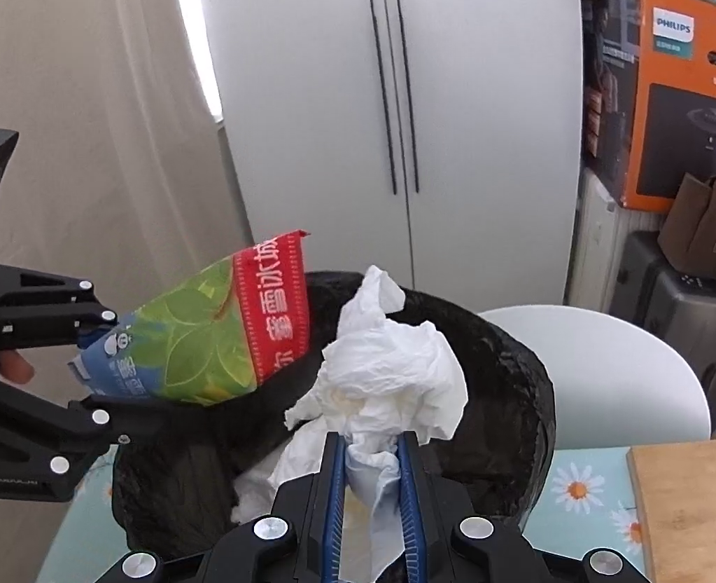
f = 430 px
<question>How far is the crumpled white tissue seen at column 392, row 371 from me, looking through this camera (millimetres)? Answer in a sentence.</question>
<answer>It's 118 millimeters away.</answer>
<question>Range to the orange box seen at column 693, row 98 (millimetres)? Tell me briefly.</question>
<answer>Close to 636 millimeters.</answer>
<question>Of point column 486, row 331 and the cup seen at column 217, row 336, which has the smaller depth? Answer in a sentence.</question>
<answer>The closer one is the cup seen at column 217, row 336.</answer>
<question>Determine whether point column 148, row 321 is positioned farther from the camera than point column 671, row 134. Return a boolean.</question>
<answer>false</answer>
